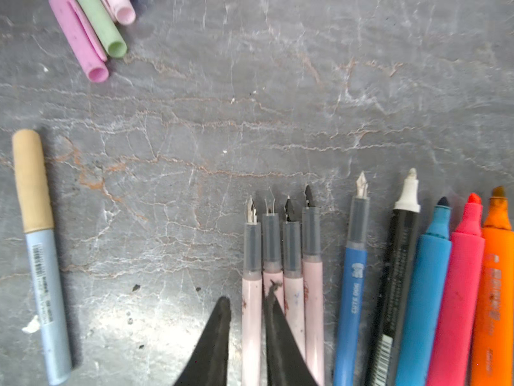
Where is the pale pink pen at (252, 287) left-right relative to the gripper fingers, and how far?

0.004 m to the right

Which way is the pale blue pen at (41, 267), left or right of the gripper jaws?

left

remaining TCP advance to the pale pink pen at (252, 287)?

0.026 m

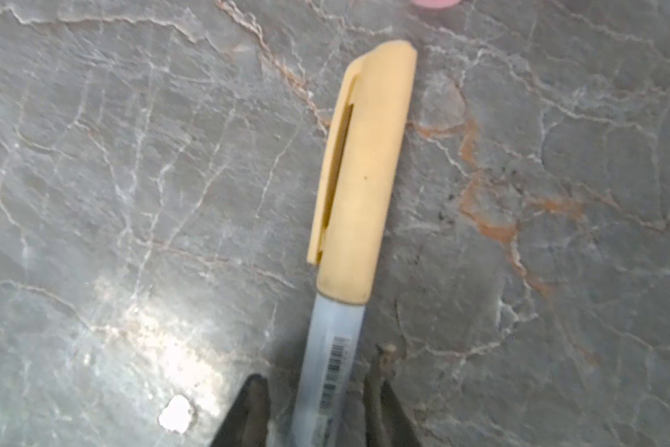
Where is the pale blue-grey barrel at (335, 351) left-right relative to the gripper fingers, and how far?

0.006 m to the right

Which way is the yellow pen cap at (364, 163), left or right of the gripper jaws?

right

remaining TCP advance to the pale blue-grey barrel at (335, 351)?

0.006 m

